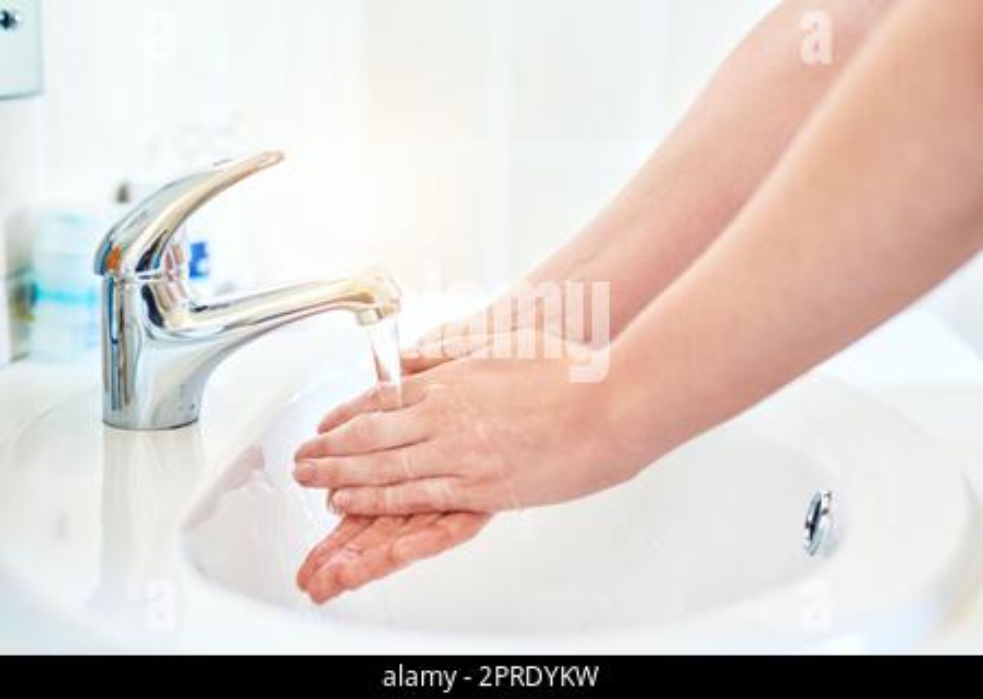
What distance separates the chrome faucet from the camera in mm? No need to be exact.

Roughly 1050 millimetres.

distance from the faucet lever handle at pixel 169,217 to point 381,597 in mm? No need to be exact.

211 millimetres

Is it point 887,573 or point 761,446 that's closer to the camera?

Point 887,573 is closer.

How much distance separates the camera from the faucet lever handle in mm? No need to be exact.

The camera is 1037 millimetres from the faucet lever handle.

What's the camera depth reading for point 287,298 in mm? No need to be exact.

That's 1044 millimetres.

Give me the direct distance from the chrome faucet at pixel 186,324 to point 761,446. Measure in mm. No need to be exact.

Approximately 304 millimetres.

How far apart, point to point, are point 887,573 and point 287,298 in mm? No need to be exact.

It's about 330 millimetres.

